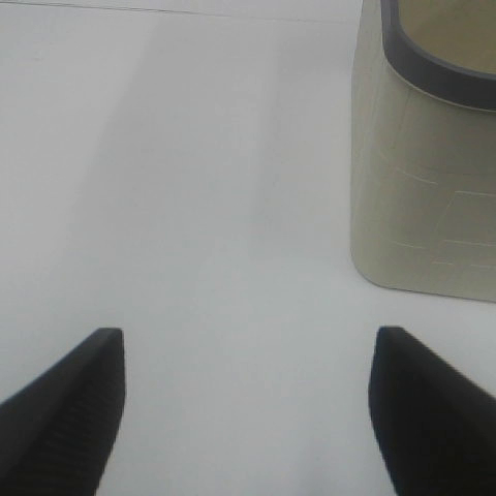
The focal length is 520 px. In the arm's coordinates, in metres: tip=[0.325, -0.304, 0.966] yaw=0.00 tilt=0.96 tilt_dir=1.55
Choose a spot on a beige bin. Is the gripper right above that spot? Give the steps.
Beige bin: pixel (465, 171)
Going straight down, the gripper lands: below the picture
Error right in the picture ≈ 0.139 m
Error up in the picture ≈ 0.163 m
Picture right, in the arm's axes = (cos(yaw), sin(yaw)) = (cos(0.00), sin(0.00)) = (1.000, 0.000)
Picture up, in the arm's axes = (-sin(yaw), cos(yaw)) = (0.000, 1.000)
Move = error right × picture right + error up × picture up = 0.139 × (1.000, 0.000) + 0.163 × (0.000, 1.000) = (0.139, 0.163) m
Goal = tip + move = (0.325, -0.304) + (0.139, 0.163) = (0.464, -0.141) m
Distance to move = √(0.139² + 0.163²) = 0.214 m
Lined up (within 0.02 m)? 0.214 ≥ 0.02, so no
